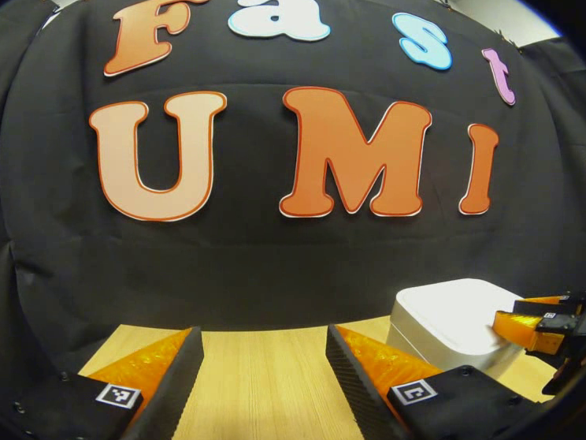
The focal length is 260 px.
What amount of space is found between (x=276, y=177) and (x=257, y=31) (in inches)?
16.14

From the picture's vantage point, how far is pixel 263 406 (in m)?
0.328

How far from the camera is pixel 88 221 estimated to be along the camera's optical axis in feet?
1.485

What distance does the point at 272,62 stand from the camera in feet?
1.475

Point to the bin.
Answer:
(446, 316)

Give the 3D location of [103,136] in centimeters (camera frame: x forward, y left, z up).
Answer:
(41.9, 41.7, 21.8)

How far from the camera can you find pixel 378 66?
48.0cm

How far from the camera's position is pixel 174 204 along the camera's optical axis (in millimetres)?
480

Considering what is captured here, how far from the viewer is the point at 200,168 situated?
1.548ft

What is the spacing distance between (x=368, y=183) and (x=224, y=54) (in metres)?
0.456

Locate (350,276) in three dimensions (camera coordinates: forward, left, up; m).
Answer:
(0.575, -0.140, -0.150)

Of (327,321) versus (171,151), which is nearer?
(171,151)

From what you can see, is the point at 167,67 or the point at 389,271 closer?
the point at 167,67

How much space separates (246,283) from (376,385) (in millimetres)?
503

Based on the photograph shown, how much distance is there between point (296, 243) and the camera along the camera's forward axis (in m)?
0.535

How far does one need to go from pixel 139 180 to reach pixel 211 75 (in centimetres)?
30.2

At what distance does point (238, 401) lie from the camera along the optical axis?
1.097ft
